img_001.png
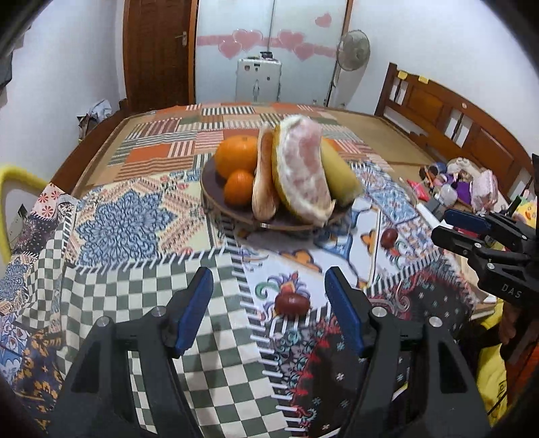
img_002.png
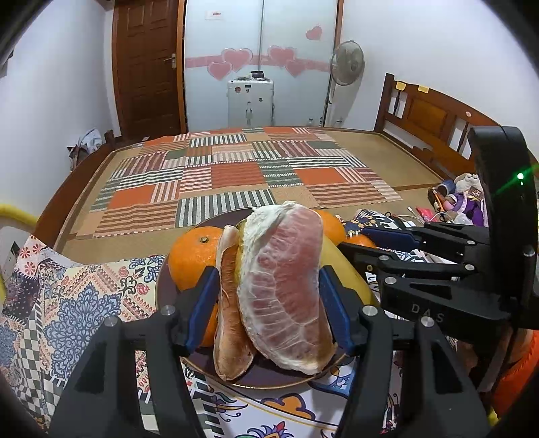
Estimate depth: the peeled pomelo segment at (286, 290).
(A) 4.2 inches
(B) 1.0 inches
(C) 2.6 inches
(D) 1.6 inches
A
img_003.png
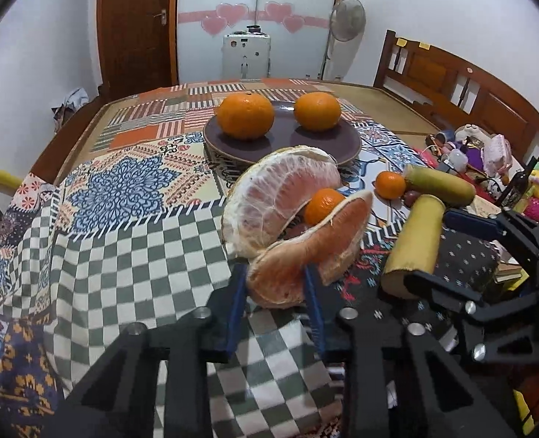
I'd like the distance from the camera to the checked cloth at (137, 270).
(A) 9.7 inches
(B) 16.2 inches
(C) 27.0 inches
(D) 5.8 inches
D
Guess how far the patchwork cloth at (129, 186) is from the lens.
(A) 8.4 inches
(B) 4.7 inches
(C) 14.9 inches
A
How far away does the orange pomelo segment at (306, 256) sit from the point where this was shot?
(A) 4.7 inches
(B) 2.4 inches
A
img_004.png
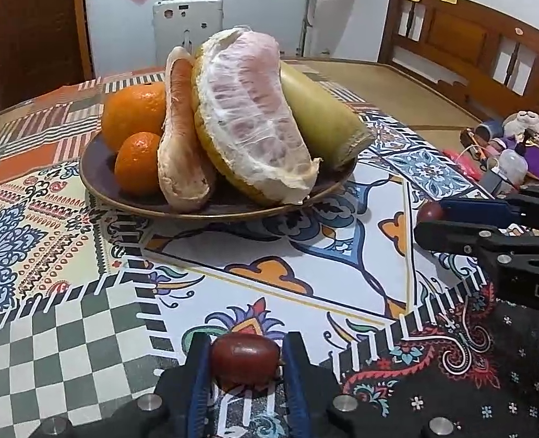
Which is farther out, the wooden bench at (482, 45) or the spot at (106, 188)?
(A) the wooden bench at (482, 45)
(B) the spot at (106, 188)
A
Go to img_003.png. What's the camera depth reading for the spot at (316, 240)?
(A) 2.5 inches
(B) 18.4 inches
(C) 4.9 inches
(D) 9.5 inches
C
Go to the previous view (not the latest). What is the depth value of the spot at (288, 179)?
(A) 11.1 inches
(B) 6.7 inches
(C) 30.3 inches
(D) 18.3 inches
B
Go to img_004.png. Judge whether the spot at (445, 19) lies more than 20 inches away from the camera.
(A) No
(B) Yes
B
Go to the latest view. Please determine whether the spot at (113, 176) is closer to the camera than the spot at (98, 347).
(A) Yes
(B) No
B
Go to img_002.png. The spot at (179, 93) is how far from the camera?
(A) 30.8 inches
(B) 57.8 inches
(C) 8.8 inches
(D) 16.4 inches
B
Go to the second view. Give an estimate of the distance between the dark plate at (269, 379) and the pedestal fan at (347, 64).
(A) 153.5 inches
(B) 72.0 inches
B
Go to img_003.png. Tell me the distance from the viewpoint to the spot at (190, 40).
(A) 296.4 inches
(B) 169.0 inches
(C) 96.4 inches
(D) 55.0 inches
D
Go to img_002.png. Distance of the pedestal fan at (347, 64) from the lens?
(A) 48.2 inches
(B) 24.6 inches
A
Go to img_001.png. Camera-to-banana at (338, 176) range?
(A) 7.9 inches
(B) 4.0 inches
A
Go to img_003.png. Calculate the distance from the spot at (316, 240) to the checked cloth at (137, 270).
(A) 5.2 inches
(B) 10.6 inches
A
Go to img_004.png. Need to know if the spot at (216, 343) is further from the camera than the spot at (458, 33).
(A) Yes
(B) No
B
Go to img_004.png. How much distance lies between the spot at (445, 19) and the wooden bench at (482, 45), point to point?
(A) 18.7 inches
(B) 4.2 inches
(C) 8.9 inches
C
